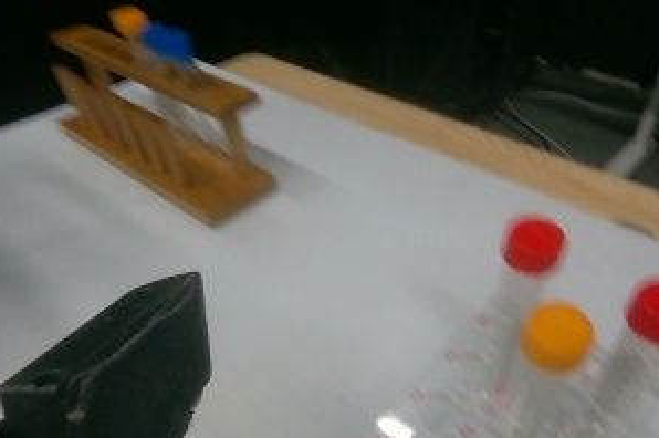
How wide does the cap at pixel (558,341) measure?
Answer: roughly 2.1cm
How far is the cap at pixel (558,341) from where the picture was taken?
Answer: roughly 14.3cm
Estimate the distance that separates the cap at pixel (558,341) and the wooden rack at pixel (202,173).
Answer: roughly 34.0cm
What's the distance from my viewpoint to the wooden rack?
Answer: roughly 39.7cm
